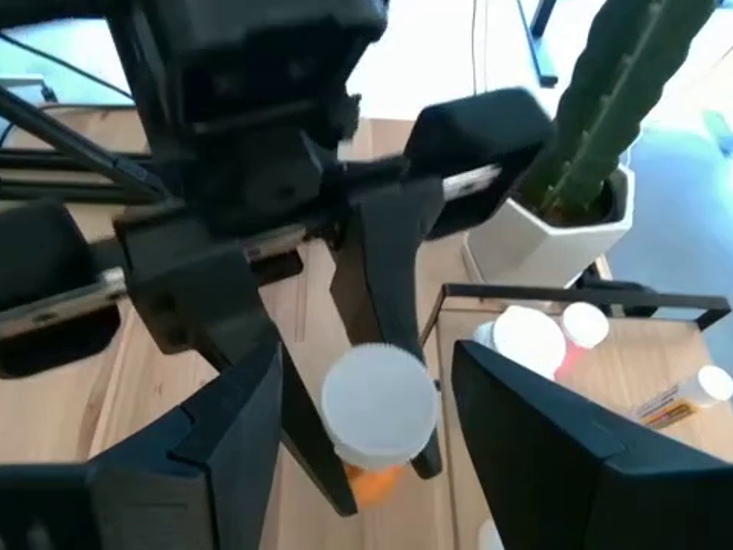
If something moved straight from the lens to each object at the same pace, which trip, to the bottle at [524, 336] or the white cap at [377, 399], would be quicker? The white cap
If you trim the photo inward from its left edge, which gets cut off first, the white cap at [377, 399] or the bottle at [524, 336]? The white cap
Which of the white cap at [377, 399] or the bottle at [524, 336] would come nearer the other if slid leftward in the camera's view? The bottle
